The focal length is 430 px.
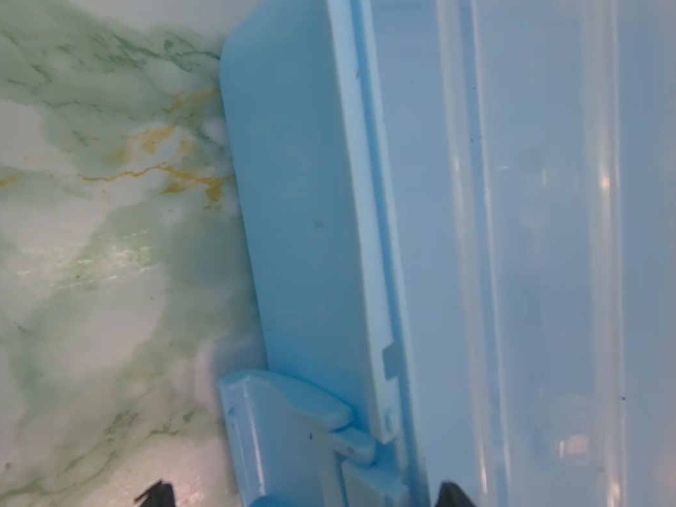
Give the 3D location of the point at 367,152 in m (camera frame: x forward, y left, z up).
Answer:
(0.085, -0.006, 0.018)

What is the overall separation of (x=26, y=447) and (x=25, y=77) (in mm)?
89

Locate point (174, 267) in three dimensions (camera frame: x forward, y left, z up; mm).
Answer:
(130, 50, -4)

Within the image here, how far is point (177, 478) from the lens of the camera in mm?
134

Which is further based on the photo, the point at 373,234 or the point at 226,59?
the point at 226,59

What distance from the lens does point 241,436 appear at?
0.136 metres

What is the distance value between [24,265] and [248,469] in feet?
0.288

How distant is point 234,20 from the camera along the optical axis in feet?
0.458

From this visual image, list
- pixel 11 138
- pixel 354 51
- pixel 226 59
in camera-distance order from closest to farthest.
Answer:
pixel 354 51
pixel 11 138
pixel 226 59

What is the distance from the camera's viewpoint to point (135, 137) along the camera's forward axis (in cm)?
12.1

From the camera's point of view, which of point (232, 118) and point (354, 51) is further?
point (232, 118)

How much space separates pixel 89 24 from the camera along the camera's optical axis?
11.3 cm

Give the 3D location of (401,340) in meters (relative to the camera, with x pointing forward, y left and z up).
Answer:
(0.090, -0.013, -0.016)

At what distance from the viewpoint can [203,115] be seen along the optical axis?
0.134 metres

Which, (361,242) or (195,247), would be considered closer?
(361,242)

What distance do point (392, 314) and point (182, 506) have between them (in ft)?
0.328

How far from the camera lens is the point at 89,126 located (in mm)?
114

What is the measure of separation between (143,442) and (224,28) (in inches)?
4.86

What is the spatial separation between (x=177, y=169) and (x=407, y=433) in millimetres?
95

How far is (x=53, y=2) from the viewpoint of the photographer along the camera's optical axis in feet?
0.351

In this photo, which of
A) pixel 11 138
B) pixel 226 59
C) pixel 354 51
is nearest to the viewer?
pixel 354 51

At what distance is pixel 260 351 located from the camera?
149 millimetres

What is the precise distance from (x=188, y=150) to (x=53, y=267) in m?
0.049
